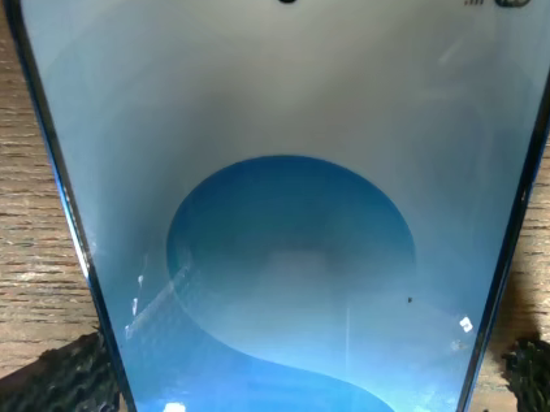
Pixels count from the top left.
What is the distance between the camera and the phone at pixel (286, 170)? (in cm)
6.7
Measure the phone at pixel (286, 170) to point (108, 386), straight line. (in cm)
6.5
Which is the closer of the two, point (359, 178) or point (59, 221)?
point (359, 178)
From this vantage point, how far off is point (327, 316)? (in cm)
8.0
